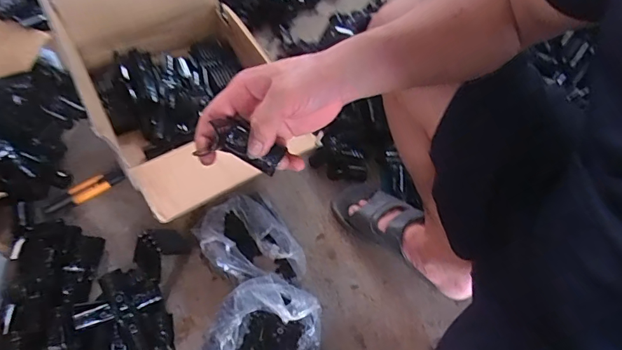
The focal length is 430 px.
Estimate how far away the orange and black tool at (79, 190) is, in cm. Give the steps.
Opposite edges: (44, 212), (123, 171)
Real span across the line of sight: about 16.9 cm
Span in pixels = sqrt((123 - 44)^2 + (212 - 171)^2) = 89 px
Distance = focal length * real span / span in pixels = 430 * 16.9 / 89 = 81.7 cm
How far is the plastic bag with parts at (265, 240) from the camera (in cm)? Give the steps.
Opposite edges: (200, 246), (301, 246)
Real span across the line of sight: about 17.7 cm
Span in pixels = 301 - 200 = 101 px
Distance = focal length * real span / span in pixels = 430 * 17.7 / 101 = 75.4 cm
